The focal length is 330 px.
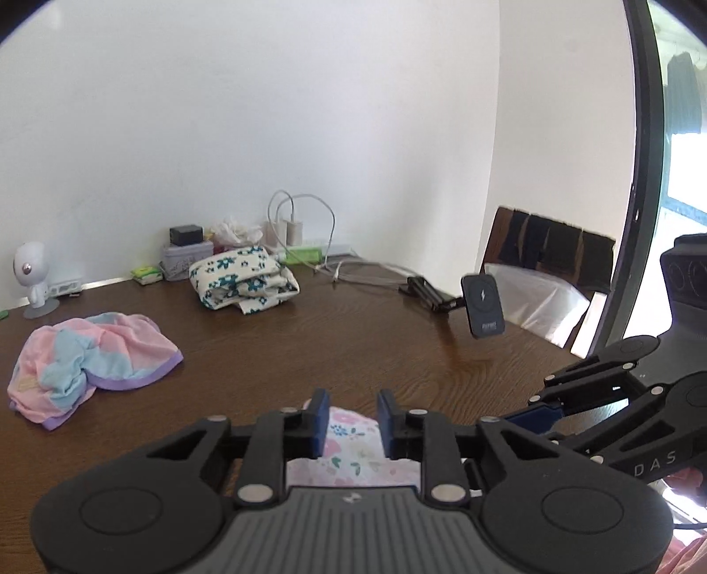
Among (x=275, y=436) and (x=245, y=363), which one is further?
(x=245, y=363)

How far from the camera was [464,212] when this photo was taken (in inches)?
46.42

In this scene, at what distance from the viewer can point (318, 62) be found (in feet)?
2.024

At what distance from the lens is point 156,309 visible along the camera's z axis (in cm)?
45.7

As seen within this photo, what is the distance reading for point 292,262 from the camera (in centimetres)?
71.2

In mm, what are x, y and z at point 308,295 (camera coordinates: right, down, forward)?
(-75, -41, 557)

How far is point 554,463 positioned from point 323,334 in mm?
385

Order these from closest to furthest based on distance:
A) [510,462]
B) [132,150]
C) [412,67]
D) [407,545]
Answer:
[407,545] < [510,462] < [132,150] < [412,67]

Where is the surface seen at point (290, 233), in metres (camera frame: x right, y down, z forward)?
(-0.143, -0.198, 0.730)

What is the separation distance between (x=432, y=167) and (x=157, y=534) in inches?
44.58

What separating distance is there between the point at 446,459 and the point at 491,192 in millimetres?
1390

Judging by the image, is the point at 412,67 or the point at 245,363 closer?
the point at 245,363

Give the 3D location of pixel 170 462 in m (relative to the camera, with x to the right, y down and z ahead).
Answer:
(-0.043, 0.034, 0.064)

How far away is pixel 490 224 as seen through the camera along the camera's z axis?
4.118 feet

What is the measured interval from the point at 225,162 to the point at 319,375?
0.531 meters

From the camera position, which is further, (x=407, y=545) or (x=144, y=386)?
(x=144, y=386)

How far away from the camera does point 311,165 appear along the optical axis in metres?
0.738

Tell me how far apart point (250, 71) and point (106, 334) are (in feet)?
1.984

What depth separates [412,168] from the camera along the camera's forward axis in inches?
36.78

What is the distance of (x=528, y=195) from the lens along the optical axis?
3.632 feet

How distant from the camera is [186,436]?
0.268ft

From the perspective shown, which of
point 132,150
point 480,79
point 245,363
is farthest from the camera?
point 480,79

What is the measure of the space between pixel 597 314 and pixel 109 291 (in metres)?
1.494
